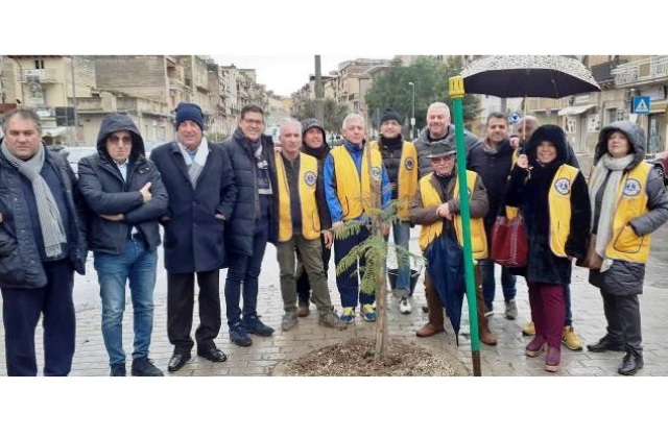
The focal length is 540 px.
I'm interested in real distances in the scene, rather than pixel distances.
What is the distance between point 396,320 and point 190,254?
7.11 feet

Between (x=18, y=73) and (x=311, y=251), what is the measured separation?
3056 millimetres

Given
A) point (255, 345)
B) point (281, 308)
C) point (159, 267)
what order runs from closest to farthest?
point (255, 345)
point (281, 308)
point (159, 267)

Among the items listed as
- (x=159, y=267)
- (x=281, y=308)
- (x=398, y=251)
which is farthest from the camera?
(x=159, y=267)

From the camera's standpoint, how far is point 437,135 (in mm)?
4984

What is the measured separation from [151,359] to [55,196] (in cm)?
159

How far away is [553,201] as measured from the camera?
4016 millimetres

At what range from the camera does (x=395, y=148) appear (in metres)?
5.16

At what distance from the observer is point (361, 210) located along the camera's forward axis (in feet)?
16.1

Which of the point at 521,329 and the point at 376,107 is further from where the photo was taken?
the point at 376,107

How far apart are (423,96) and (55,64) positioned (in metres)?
20.6

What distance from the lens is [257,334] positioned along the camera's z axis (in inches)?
192

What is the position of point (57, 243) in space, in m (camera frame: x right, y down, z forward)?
(-1.77, 0.16, 3.45)

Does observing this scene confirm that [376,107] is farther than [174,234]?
Yes

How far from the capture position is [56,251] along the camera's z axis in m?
3.45

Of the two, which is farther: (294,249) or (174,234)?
(294,249)

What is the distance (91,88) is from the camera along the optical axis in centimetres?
553

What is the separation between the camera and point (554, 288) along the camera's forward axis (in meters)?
4.12

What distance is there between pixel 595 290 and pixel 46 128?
577 centimetres

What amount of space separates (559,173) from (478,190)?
0.65m

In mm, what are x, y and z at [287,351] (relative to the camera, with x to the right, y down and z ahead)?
(-385, 1102, 4465)

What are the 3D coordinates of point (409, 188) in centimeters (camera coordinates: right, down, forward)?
(73, -30, 517)

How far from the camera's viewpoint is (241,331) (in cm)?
470
